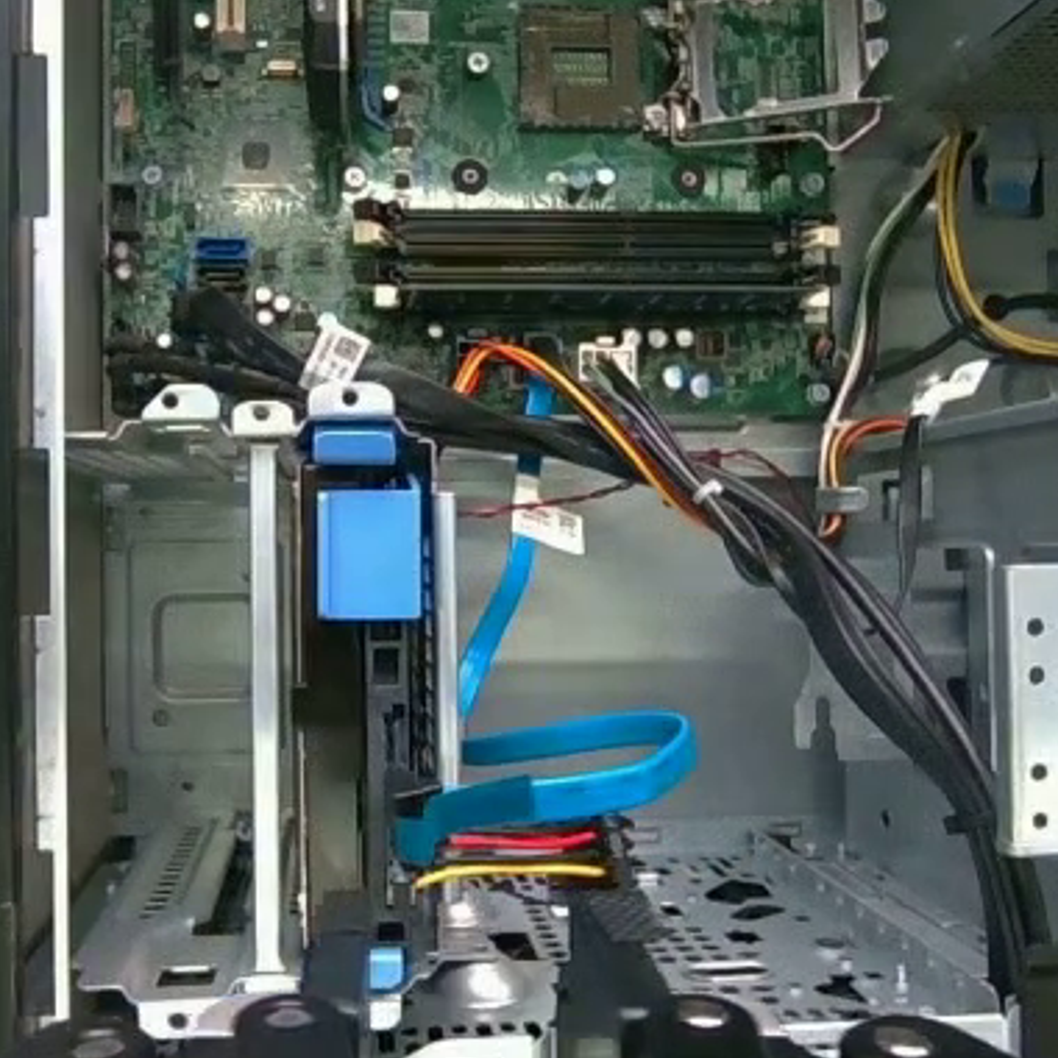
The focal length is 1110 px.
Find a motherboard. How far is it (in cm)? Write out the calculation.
Pixel: (452, 93)
Edge pixels: (109, 128), (847, 128)
Span in pixels = 847 − 109 = 738 px
Real span ≈ 24.2 cm
Distance = focal length × real span / span in pixels = 1110 × 24.2 / 738 = 36.4 cm
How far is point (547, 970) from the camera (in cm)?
24.3
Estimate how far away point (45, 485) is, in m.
0.210
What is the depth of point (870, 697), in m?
0.267
